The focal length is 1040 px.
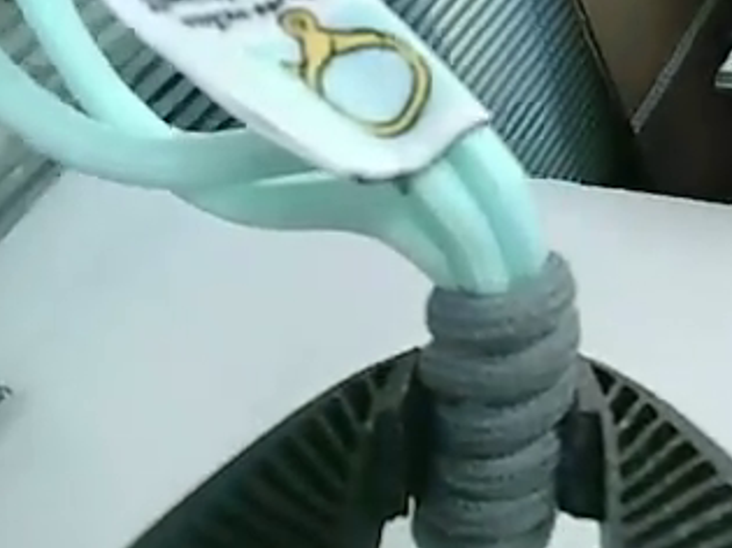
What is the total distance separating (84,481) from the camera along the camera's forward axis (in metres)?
0.562

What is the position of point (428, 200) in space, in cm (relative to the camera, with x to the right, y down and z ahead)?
(0.7, -0.8, 11.4)

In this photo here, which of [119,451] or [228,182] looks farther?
[119,451]

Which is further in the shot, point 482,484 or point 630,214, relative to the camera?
point 630,214

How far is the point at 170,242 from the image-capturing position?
665mm

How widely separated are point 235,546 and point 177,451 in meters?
0.461

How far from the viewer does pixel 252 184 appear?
0.123 m

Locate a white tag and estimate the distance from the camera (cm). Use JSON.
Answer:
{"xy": [286, 52], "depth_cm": 10.8}

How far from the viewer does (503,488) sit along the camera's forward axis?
12.7 centimetres

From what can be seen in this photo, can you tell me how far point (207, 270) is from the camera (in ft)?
2.084

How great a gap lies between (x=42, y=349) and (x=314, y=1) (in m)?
0.562

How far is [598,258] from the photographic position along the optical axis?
1.748 feet

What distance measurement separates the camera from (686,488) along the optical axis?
0.108 m

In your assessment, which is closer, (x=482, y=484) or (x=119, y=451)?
(x=482, y=484)

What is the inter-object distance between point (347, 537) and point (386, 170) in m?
0.036

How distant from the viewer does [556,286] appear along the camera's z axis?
4.83 inches

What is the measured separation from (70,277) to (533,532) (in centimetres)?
58.2

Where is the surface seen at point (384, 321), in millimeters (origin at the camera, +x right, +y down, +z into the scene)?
(10, 25, 559)
